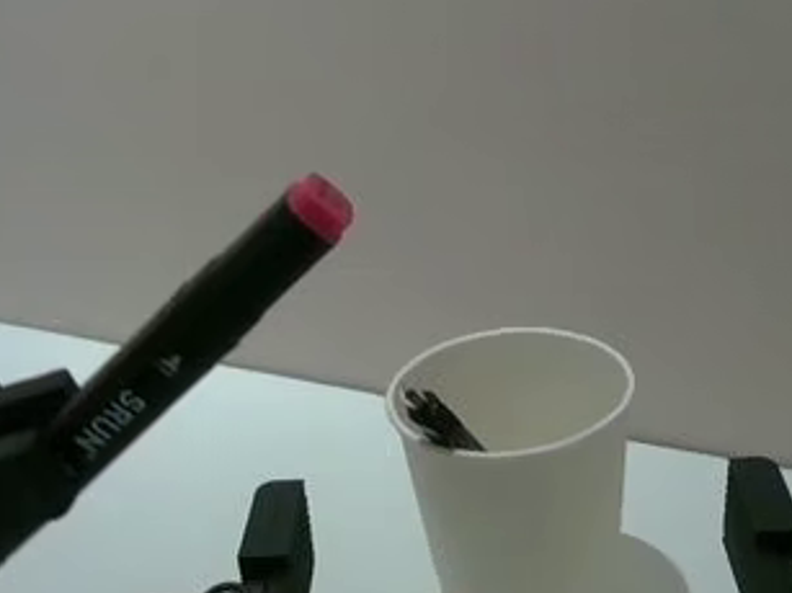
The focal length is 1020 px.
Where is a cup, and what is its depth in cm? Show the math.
Position in the image: (519, 514)
Edge pixels: (419, 506), (620, 506)
Apparent span = 620 - 419 = 201 px
True span ≈ 7.1 cm
Depth = focal length × true span / apparent span = 1020 × 7.1 / 201 = 36.0 cm
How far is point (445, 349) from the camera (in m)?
0.397
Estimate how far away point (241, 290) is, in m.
0.204
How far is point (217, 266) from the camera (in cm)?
20.6
